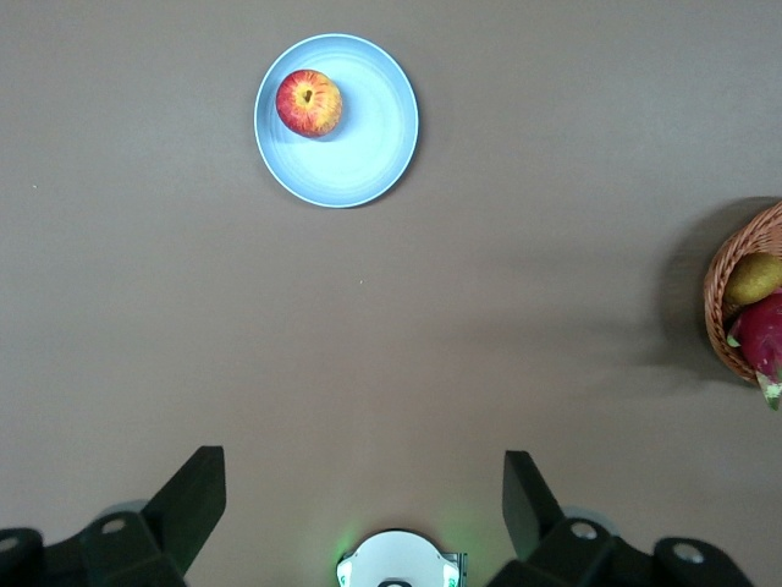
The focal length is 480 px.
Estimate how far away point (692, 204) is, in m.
0.595
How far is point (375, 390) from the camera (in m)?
0.670
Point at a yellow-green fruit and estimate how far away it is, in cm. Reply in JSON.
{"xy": [755, 275], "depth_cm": 54.6}
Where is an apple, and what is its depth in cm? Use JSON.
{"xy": [308, 103], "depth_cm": 52.7}
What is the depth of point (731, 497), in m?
0.687
